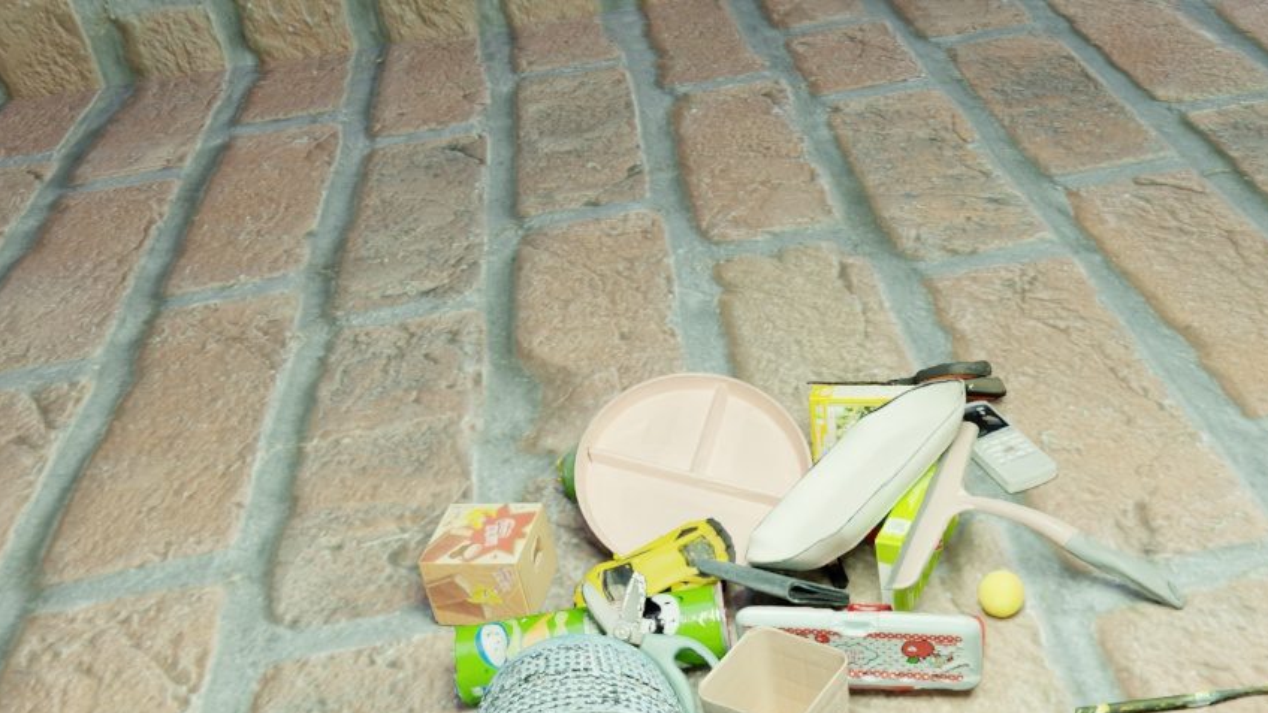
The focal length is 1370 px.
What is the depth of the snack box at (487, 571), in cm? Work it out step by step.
Edges: (418, 563), (557, 563)
Real span parallel to the image plane ~ 13.0 cm
Apparent span = 557 - 418 = 139 px
Depth = focal length * real span / apparent span = 1370 * 13.0 / 139 = 128.1 cm
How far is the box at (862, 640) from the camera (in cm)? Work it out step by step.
Edges: (737, 627), (985, 638)
Real span parallel to the image plane ~ 20.8 cm
Apparent span = sqrt((985 - 737)**2 + (638 - 627)**2) = 248 px
Depth = focal length * real span / apparent span = 1370 * 20.8 / 248 = 114.9 cm
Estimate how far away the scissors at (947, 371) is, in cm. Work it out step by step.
Edges: (813, 382), (1004, 395)
Real span parallel to the image plane ~ 20.0 cm
Apparent span = sqrt((1004 - 813)**2 + (395 - 382)**2) = 191 px
Depth = focal length * real span / apparent span = 1370 * 20.0 / 191 = 143.5 cm
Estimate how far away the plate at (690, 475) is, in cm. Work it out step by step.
Edges: (575, 464), (811, 464)
Real span parallel to the image plane ~ 22.9 cm
Apparent span = 811 - 575 = 236 px
Depth = focal length * real span / apparent span = 1370 * 22.9 / 236 = 132.9 cm
